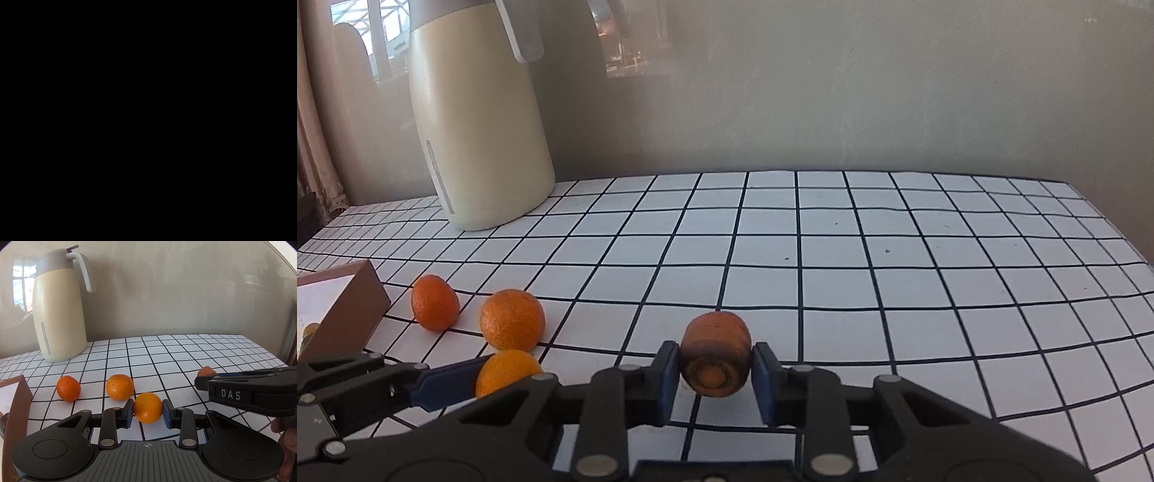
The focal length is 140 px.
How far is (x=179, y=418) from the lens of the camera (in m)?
0.100

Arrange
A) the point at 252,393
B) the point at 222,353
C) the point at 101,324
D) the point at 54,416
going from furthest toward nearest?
the point at 101,324 > the point at 222,353 > the point at 54,416 > the point at 252,393

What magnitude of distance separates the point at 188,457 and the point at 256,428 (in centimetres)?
16.9

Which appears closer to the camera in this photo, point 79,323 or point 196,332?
point 79,323

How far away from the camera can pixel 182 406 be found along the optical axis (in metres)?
0.187

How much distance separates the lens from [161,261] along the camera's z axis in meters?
0.329

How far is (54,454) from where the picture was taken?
44 millimetres

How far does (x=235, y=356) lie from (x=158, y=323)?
0.261m

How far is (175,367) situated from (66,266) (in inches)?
13.02

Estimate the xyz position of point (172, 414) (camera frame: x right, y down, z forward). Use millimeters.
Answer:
(19, 36, 106)

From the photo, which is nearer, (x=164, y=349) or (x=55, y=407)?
(x=55, y=407)

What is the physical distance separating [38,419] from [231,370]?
37.2cm

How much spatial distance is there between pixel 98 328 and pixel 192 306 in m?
0.320

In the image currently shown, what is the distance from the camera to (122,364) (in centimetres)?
28.0

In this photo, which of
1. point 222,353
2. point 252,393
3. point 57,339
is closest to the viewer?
point 252,393

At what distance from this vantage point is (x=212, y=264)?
346 millimetres

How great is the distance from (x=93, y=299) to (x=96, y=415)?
37.7cm

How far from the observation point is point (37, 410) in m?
0.163

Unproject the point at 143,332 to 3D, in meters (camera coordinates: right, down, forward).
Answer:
(-0.014, -0.118, 0.444)

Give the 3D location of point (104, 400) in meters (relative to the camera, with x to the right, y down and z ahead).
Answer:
(-0.065, 0.047, 0.195)

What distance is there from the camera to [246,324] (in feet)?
1.627

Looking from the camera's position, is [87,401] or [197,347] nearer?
[87,401]

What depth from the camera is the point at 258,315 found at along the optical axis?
1.575 ft
